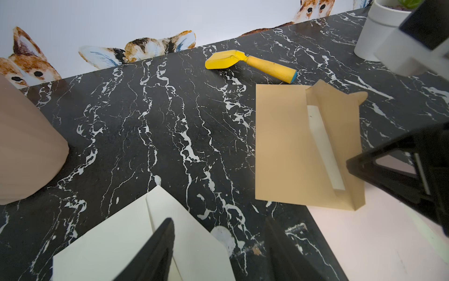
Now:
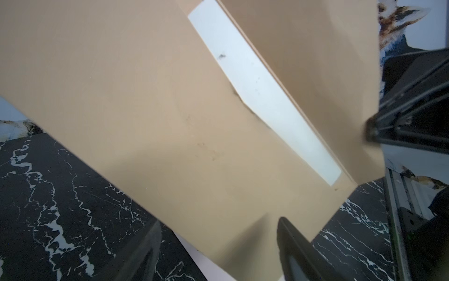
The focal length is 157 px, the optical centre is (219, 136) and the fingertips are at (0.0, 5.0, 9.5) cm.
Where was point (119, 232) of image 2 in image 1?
[236, 161]
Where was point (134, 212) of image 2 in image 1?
[249, 146]
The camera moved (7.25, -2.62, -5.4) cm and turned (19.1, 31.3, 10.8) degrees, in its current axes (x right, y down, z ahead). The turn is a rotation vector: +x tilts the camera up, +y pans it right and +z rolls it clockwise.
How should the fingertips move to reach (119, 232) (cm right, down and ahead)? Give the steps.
In image 1: (236, 161)
Lens distortion: small
With the camera's turn undone = (236, 161) rotated by (-19.1, -31.3, -10.8) degrees = (153, 231)
Disparity in x = 153 - 119 = 34 px
Pixels from centre = 153 - 219 = -66 px
Depth = (focal length · move right - pixels from centre · move ahead) / disparity = (157 · 7.25 - (-66) · (-5.4)) / 34 = (1138.25 - 356.4) / 34 = 781.85 / 34 = 23.0 cm
Right of the camera ≈ -14.7 cm
Down from the camera ≈ 13.0 cm
Offset = (right, down, depth) - fingertips = (-14.7, 13.0, 23.0) - (0.0, 5.0, 9.5) = (-14.7, 8.0, 13.5) cm
Would the fingertips close on that exact spot? no
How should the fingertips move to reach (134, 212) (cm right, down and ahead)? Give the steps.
In image 1: (249, 146)
Lens distortion: small
With the camera's turn undone = (249, 146) rotated by (-19.1, -31.3, -10.8) degrees = (166, 207)
Disparity in x = 166 - 134 = 32 px
Pixels from centre = 166 - 219 = -53 px
Depth = (focal length · move right - pixels from centre · move ahead) / disparity = (157 · 7.25 - (-53) · (-5.4)) / 32 = (1138.25 - 286.2) / 32 = 852.05 / 32 = 26.6 cm
Right of the camera ≈ -14.4 cm
Down from the camera ≈ 12.0 cm
Offset = (right, down, depth) - fingertips = (-14.4, 12.0, 26.6) - (0.0, 5.0, 9.5) = (-14.4, 7.0, 17.1) cm
Would the fingertips close on that exact spot? no
